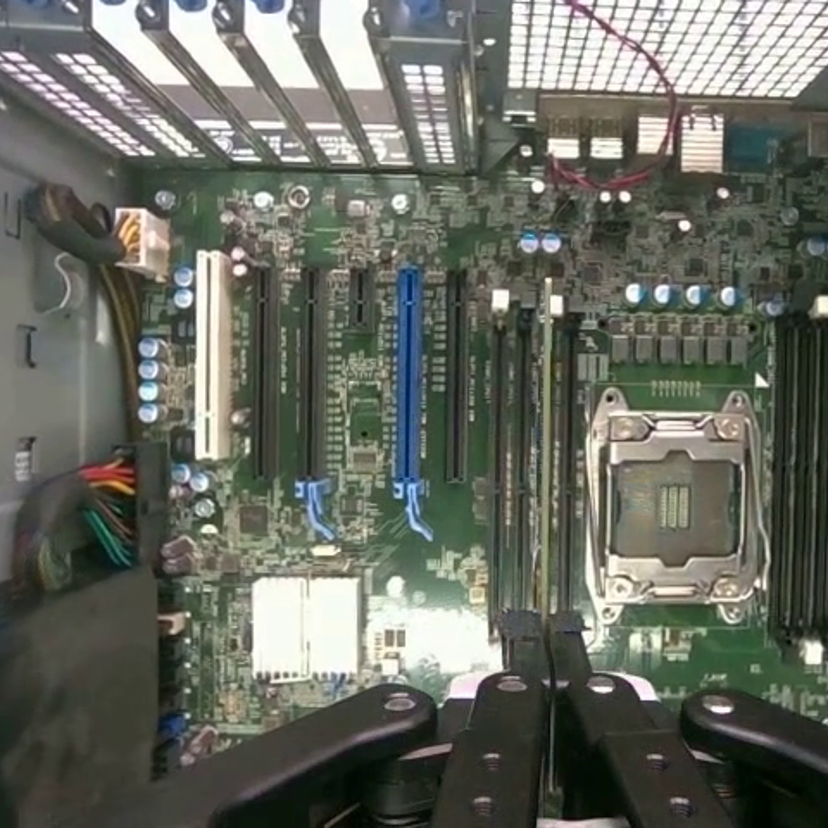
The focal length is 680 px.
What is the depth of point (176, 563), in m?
0.284
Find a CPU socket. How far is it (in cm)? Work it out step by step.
Location: (675, 535)
Edges: (677, 413), (677, 602)
Span in pixels = 602 - 413 = 189 px
True span ~ 8.3 cm
Distance from the camera = focal length * true span / span in pixels = 680 * 8.3 / 189 = 29.9 cm
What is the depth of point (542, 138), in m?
0.286
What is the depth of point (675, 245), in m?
0.296
